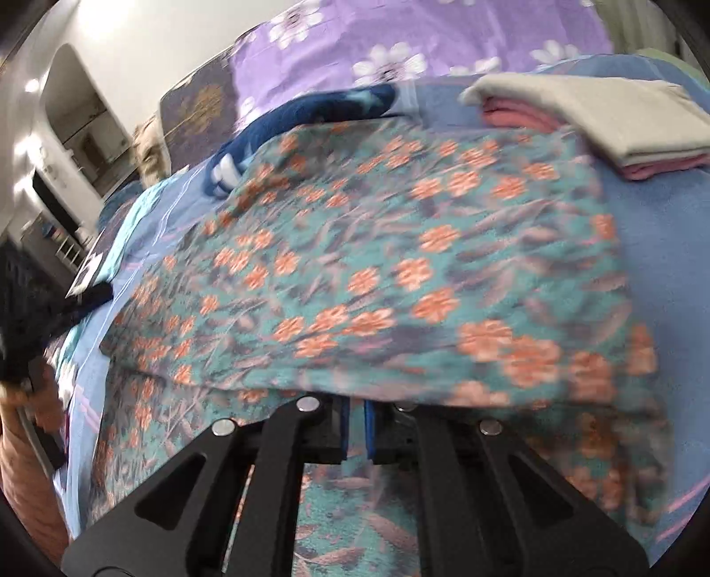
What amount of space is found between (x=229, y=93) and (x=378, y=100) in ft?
2.994

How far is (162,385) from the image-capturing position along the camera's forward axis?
5.92 inches

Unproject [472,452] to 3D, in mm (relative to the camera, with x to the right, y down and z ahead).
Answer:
(34, 49, 62)

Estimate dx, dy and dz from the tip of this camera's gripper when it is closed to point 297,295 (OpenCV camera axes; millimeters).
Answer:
(-33, -29, 18)

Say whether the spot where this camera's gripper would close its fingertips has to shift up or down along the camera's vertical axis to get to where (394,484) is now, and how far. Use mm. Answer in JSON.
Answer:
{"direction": "down", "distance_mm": 36}

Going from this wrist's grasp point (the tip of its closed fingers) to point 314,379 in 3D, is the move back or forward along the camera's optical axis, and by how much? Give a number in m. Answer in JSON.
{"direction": "back", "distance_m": 0.037}

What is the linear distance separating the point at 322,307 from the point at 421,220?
0.071 meters

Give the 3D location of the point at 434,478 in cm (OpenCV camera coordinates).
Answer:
(1.8, 4.5, 4.8)

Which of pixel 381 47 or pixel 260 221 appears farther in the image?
pixel 381 47

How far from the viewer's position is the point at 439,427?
0.067 meters

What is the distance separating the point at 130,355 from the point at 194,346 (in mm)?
113

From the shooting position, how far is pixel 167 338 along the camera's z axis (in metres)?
0.179

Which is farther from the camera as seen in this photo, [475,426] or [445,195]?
[445,195]

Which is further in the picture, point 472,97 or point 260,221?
point 472,97

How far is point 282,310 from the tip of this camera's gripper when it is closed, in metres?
0.048

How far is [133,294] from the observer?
263 millimetres

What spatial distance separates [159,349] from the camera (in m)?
0.175

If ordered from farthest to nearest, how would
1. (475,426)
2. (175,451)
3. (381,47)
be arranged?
(381,47) > (175,451) > (475,426)

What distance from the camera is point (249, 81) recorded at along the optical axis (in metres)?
0.778

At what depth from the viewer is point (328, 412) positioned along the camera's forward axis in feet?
0.264

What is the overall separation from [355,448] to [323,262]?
0.334 ft

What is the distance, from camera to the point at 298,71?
711mm

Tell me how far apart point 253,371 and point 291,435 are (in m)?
0.058

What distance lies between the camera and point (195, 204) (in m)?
0.501

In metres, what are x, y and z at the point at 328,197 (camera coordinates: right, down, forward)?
(-0.022, -0.067, 0.210)

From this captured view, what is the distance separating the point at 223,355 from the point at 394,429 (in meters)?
0.110

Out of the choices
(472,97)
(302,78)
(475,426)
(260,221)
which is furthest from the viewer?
(302,78)
